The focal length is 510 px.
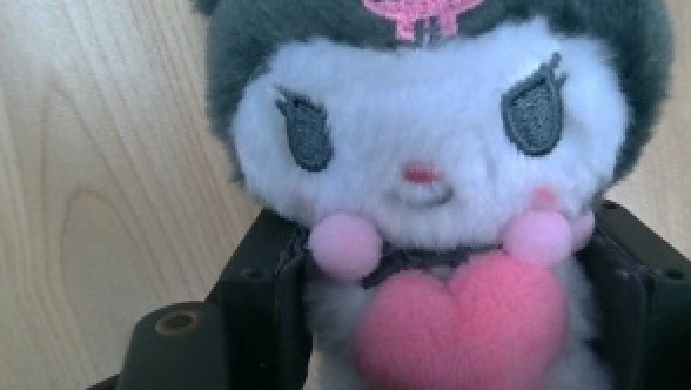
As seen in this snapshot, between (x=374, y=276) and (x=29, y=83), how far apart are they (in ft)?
0.391

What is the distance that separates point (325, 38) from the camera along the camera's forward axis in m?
0.072

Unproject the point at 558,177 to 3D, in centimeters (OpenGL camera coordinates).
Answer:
(3.1, 0.3, -7.1)

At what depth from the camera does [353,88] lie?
71 mm

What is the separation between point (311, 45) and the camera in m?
0.073

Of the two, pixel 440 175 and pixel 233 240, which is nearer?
pixel 440 175

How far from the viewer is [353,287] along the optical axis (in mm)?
79

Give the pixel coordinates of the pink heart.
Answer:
[461, 341]

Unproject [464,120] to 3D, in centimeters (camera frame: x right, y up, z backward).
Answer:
(1.6, 1.0, -6.9)

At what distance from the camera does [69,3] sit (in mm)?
143

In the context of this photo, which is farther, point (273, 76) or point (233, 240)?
point (233, 240)

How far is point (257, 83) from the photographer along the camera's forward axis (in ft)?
0.252

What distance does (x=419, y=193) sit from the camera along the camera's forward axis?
72 millimetres

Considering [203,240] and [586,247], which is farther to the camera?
[203,240]

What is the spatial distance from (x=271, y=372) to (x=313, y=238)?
20 mm

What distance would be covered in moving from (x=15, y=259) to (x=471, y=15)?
5.58 inches

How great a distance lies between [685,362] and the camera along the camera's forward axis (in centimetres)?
6.7

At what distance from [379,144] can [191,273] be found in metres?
0.093
